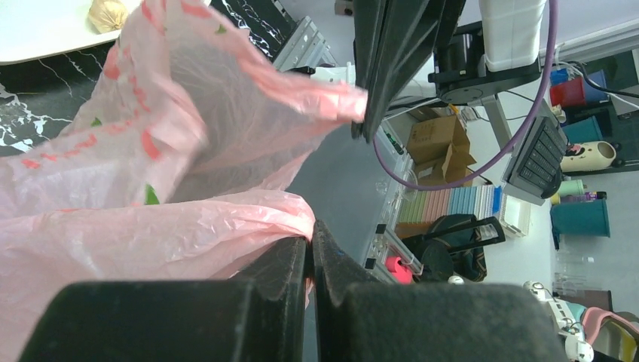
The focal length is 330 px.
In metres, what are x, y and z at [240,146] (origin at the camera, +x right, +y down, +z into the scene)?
(-0.048, -0.024, 0.213)

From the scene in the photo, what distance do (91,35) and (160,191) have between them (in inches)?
14.90

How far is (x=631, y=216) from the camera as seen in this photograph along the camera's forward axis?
7.194 feet

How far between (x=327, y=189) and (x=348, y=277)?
702 mm

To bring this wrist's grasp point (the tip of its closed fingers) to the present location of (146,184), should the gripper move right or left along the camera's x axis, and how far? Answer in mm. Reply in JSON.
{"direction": "left", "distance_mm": 99}

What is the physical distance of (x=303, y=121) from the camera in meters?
0.18

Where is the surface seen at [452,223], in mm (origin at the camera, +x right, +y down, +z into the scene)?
(907, 258, 2121)

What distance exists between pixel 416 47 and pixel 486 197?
2.33 m

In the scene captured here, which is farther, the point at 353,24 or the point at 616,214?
the point at 616,214

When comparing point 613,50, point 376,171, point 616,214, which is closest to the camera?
point 613,50

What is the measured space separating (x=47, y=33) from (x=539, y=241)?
2.58 metres

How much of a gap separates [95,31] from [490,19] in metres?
0.49

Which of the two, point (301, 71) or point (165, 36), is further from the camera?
point (301, 71)

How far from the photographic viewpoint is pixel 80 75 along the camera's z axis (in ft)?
1.41

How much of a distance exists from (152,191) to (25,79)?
1.115 ft

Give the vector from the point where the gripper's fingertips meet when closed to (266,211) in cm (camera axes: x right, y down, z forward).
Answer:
(-1.5, -0.7, -2.7)

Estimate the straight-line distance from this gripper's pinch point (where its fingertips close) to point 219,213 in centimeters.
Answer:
4.3

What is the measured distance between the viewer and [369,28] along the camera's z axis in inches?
6.39

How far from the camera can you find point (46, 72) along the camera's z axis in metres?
0.40

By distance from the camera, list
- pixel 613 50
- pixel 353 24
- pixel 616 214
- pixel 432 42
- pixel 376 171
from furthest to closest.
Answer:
1. pixel 616 214
2. pixel 376 171
3. pixel 353 24
4. pixel 613 50
5. pixel 432 42

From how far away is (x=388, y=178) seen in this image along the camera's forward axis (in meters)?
0.99

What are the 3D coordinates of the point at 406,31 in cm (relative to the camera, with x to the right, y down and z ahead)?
(4.6, -7.5, 16.0)

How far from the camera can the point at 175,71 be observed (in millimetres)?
215

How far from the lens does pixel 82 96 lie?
0.43m

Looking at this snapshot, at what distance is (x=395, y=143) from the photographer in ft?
3.42

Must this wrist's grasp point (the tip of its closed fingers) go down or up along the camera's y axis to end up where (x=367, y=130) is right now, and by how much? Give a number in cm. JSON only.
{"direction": "up", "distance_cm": 4.8}

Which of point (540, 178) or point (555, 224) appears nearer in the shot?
point (540, 178)
